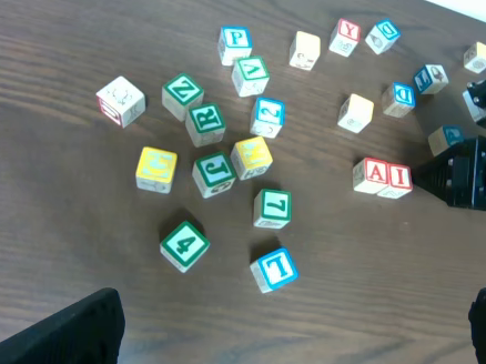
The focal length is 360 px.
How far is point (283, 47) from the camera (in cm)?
46.0
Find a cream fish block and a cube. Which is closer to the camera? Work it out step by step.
Cream fish block: pixel (305, 49), depth ≈ 43.0 cm
Cube: pixel (273, 269), depth ≈ 32.2 cm
Compare the depths: 32.2 < 43.0
Answer: cube
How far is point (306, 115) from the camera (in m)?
0.433
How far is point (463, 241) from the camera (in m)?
0.445
